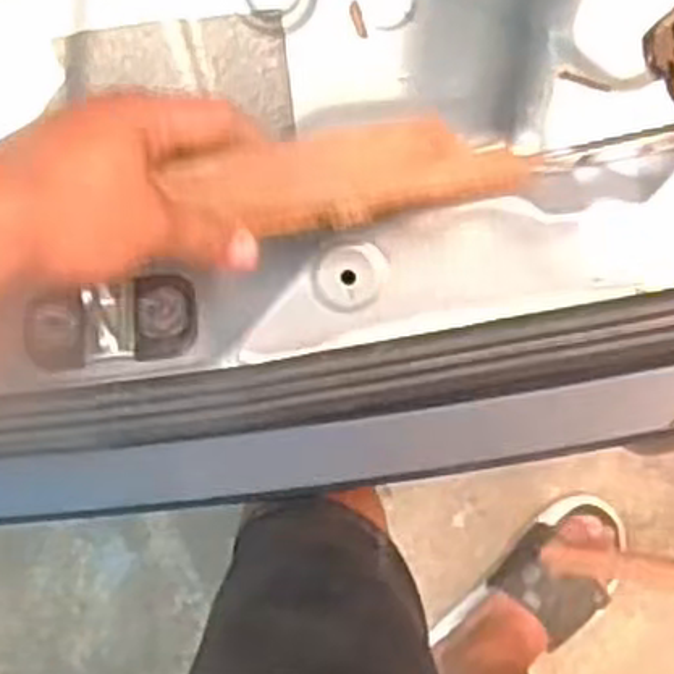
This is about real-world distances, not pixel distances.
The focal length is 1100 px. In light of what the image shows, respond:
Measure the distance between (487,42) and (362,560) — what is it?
0.35 metres

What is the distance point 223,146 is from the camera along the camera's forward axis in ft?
1.59

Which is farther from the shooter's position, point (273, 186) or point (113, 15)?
point (113, 15)

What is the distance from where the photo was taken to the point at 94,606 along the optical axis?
1293 mm

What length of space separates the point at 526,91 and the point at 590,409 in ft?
0.70

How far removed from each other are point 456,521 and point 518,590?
104 mm

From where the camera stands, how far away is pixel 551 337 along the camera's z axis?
0.58 m

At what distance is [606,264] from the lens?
0.58 metres

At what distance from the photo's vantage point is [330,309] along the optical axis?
1.908 feet

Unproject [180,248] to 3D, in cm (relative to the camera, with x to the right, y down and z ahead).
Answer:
(-6.4, -3.7, 44.3)

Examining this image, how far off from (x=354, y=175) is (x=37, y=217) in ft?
0.49

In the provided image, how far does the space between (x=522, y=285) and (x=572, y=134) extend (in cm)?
16.0

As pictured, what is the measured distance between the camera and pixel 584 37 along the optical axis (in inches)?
27.11

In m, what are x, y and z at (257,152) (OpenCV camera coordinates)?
(-0.037, -0.085, 0.499)

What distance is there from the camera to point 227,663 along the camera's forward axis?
0.66 m

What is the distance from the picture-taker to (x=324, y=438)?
638mm

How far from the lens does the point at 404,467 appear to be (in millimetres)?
652

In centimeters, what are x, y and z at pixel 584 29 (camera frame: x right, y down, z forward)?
(15.4, -19.3, 68.9)

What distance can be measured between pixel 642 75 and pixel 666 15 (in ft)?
0.12
